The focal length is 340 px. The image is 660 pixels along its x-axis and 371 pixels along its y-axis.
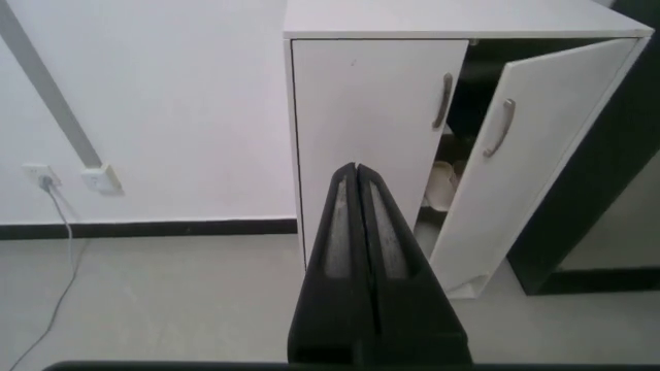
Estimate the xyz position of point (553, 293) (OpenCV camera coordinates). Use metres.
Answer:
(0.769, 0.355, 1.142)

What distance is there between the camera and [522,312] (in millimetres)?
1105

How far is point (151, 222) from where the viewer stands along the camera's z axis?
3.959ft

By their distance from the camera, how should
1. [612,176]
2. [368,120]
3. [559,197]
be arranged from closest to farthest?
[368,120] → [612,176] → [559,197]

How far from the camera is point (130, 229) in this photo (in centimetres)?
122.3

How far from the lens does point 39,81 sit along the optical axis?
0.829 meters

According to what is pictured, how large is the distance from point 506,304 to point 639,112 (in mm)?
685

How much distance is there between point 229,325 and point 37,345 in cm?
56.3

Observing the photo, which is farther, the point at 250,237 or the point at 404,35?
the point at 250,237

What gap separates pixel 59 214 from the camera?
1.168m

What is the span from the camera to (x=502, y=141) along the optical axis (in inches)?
23.47

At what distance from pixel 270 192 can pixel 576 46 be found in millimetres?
879

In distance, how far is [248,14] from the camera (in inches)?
29.95

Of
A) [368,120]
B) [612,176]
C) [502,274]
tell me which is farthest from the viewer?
[502,274]

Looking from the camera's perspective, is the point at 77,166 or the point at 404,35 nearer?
the point at 404,35

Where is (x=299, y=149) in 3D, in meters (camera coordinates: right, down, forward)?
(-0.053, -0.073, 0.626)

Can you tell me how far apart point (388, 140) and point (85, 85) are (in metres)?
0.784

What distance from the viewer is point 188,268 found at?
3.845 ft

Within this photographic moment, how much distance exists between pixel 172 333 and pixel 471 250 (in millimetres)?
901

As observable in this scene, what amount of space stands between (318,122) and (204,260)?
823mm

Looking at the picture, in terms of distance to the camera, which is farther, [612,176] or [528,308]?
[528,308]

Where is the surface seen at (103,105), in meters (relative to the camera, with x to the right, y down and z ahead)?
(-0.598, -0.223, 0.896)

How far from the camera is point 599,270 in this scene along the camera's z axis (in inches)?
41.73
